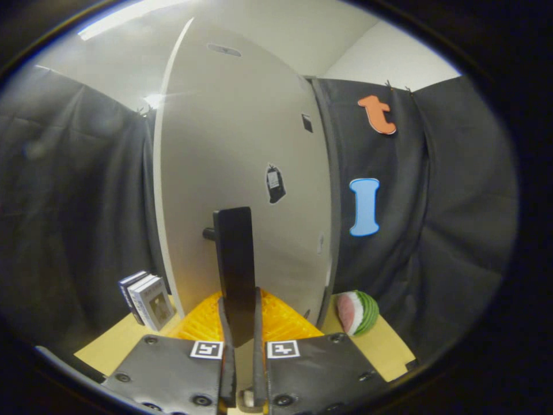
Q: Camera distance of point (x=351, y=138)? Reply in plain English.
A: Along the camera's viewing axis, point (x=351, y=138) is 82 cm out.
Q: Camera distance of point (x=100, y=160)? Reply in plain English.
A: Along the camera's viewing axis, point (x=100, y=160) is 60 cm out.
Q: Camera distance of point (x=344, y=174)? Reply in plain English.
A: Along the camera's viewing axis, point (x=344, y=174) is 84 cm out.
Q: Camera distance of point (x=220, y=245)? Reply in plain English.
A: Along the camera's viewing axis, point (x=220, y=245) is 12 cm out.
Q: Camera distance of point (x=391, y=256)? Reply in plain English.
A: Along the camera's viewing axis, point (x=391, y=256) is 84 cm out.
